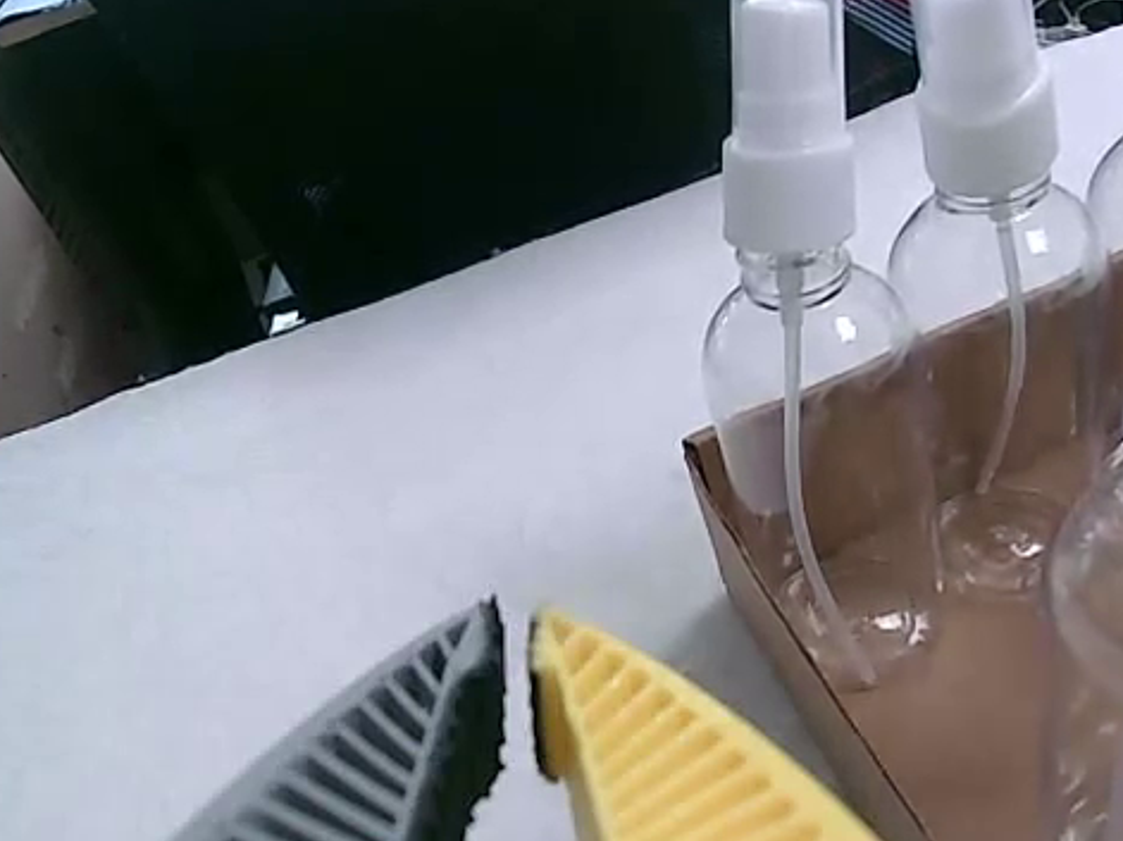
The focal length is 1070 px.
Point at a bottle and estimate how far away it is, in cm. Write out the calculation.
Location: (1000, 241)
Opposite edges: (890, 257), (1105, 257)
Span in pixels = 1105 - 890 = 215 px
Physical span ≈ 4.2 cm
Distance = focal length * physical span / span in pixels = 1070 * 4.2 / 215 = 20.9 cm
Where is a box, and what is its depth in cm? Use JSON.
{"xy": [933, 751], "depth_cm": 23.2}
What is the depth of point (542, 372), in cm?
38.9
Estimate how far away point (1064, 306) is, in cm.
21.8
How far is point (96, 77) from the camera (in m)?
1.504
